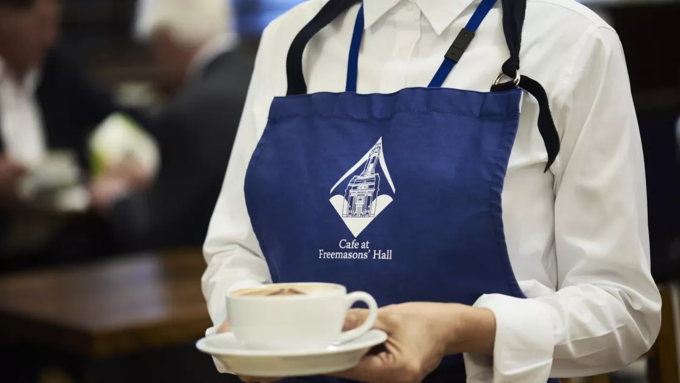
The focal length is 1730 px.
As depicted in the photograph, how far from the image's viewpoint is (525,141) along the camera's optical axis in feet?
7.07

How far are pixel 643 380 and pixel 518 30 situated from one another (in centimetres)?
340

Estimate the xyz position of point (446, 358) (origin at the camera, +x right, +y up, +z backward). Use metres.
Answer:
(0.13, -0.21, -2.19)

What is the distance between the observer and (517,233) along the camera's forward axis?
2121 mm

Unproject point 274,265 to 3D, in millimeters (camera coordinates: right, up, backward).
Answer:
(-88, -100, -2328)

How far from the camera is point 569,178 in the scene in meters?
2.12

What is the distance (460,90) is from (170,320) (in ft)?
6.87

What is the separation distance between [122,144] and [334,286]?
218 inches

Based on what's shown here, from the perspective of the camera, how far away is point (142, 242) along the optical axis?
318 inches

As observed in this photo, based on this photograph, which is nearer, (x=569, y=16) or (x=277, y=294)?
(x=277, y=294)

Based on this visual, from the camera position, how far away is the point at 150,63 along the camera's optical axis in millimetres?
11281

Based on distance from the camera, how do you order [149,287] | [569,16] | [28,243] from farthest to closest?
1. [28,243]
2. [149,287]
3. [569,16]

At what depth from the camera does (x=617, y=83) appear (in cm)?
211

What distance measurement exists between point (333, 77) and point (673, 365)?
710 mm

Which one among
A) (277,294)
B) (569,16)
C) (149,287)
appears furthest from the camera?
(149,287)

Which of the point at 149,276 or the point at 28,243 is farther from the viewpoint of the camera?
the point at 28,243

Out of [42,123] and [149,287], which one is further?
[42,123]

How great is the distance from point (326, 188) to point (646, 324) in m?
0.43

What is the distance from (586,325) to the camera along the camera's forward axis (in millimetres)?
2039

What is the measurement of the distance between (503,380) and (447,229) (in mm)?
191

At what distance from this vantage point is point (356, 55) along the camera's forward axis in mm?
2391

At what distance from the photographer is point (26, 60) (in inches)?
285

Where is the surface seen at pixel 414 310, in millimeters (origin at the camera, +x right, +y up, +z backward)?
(80, -128, -1857)
